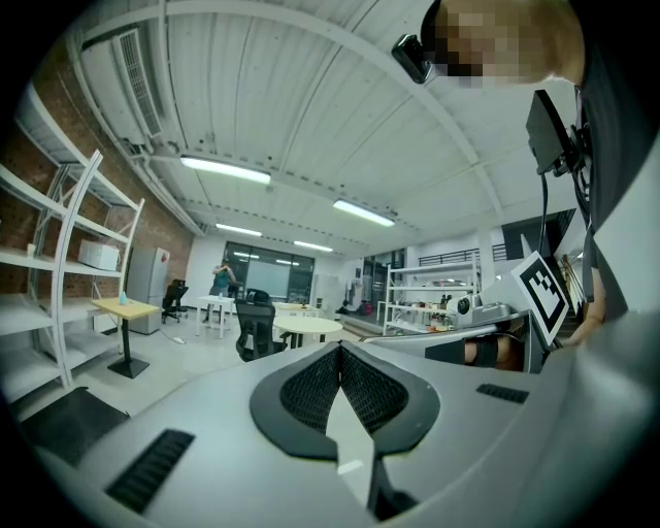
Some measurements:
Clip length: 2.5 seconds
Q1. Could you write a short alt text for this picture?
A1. A fisheye view from a gripper shows a bright workshop with white shelves, tables, brick walls and a curved white ceiling.

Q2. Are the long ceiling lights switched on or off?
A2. The long ceiling lights are switched on.

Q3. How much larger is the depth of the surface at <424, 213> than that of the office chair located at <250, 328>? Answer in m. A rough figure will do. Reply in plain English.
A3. Depth-wise, the surface at <424, 213> exceeds the office chair located at <250, 328> by 1.4 metres.

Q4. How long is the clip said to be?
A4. The clip is said to be 2.5 seconds long.

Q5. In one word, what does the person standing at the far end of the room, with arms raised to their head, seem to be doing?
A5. Photographing

